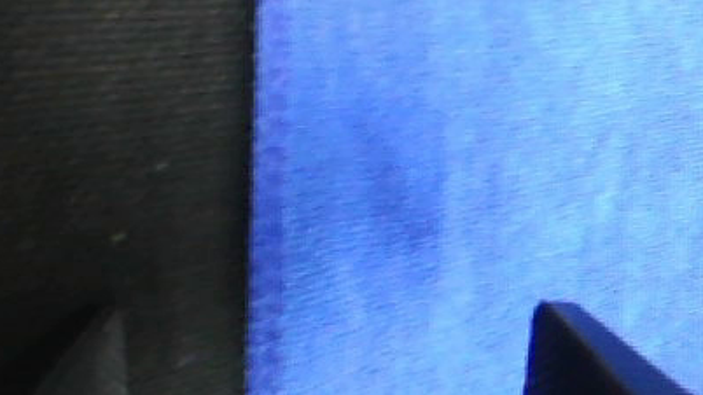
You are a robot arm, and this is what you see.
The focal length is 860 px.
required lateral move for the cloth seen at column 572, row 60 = Right
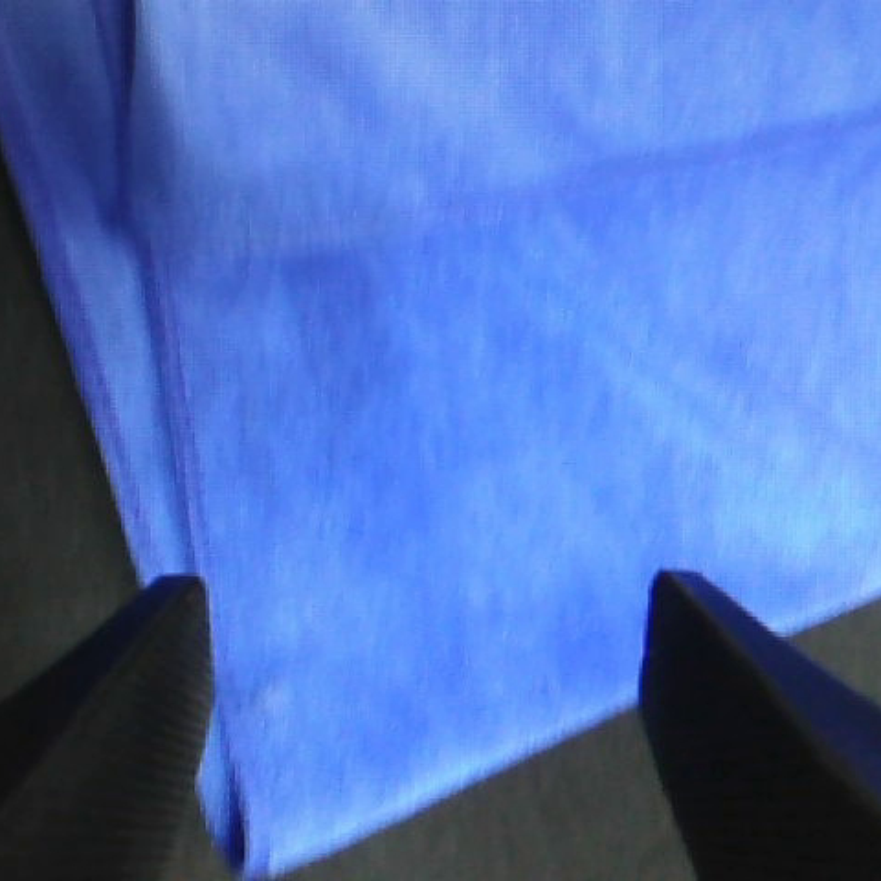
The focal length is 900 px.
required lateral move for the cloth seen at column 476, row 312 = Right
